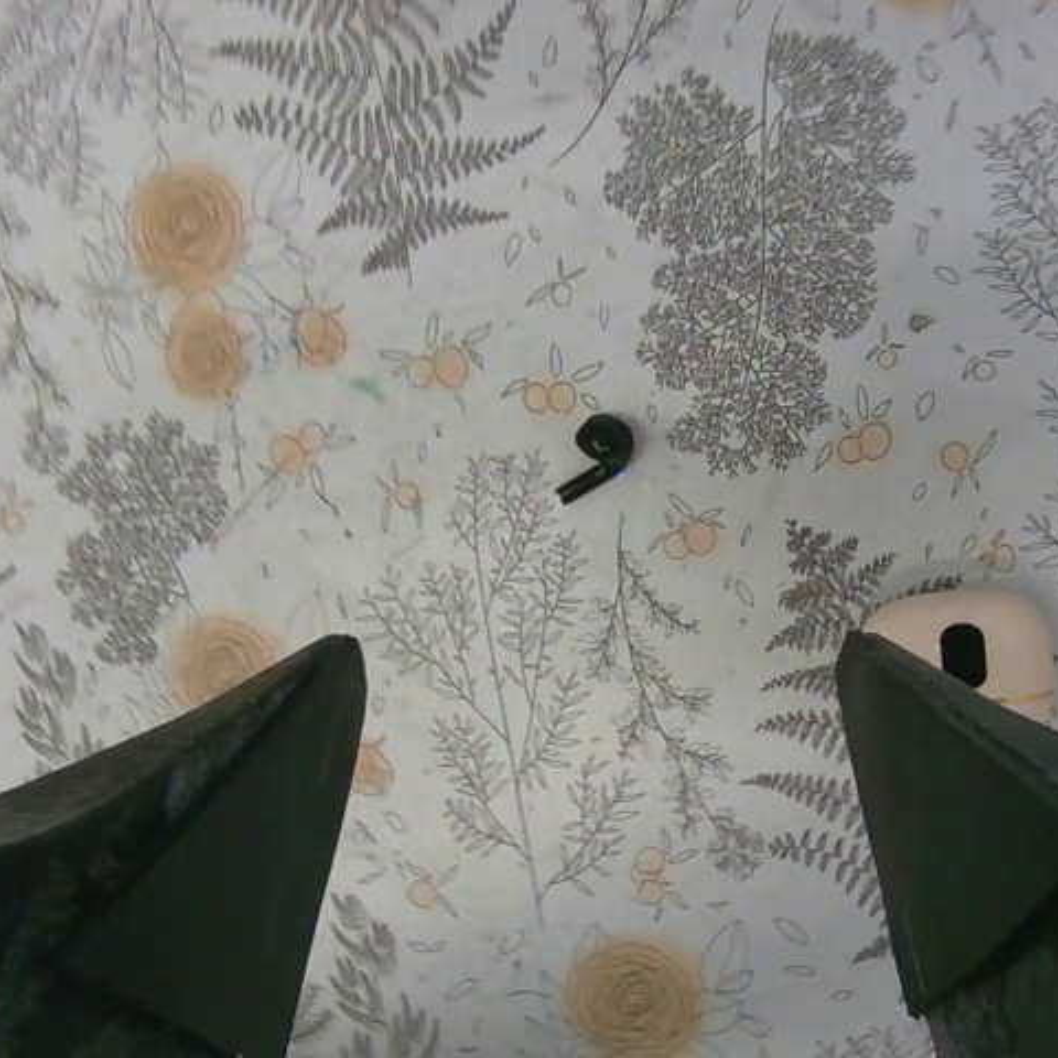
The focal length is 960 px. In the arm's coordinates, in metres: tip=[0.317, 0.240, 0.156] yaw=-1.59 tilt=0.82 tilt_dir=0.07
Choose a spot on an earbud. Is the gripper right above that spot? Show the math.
Earbud: pixel (605, 435)
Spot straight below the gripper: (654, 570)
Offset right in the image ≈ -0.014 m
Offset up in the image ≈ 0.042 m
Image right, in the arm's axes = (cos(yaw), sin(yaw)) = (cos(-1.59), sin(-1.59)) = (-0.019, -1.000)
Image up, in the arm's axes = (-sin(yaw), cos(yaw)) = (1.000, -0.019)
Move = offset right × image right + offset up × image up = -0.014 × (-0.019, -1.000) + 0.042 × (1.000, -0.019) = (0.042, 0.013) m
Goal = tip + move = (0.317, 0.240) + (0.042, 0.013) = (0.359, 0.253) m
Distance to move = √(0.042² + 0.013²) = 0.044 m
Lined up (within 0.02 m)? 0.044 ≥ 0.02, so no
